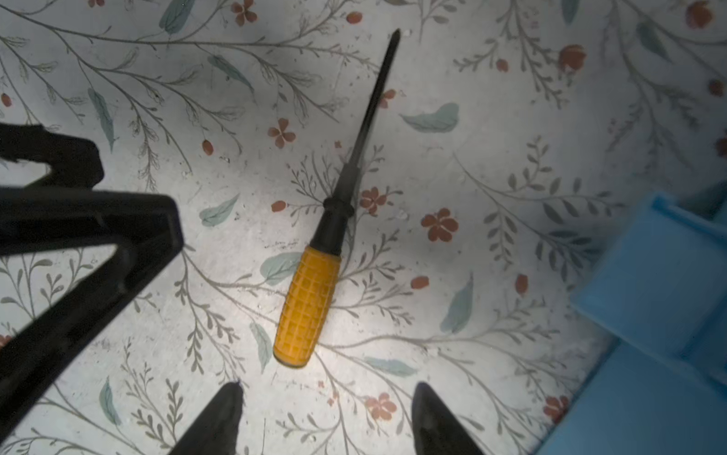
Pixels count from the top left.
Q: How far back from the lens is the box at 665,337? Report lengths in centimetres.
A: 12.5
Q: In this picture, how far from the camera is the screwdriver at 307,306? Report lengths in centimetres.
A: 14.4
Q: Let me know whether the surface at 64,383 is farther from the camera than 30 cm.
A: Nope
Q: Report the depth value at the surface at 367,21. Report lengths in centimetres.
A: 15.5
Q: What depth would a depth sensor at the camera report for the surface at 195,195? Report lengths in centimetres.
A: 16.2
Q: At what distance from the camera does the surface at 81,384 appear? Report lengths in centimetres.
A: 17.0
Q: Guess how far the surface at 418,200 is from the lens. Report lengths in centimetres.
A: 16.2
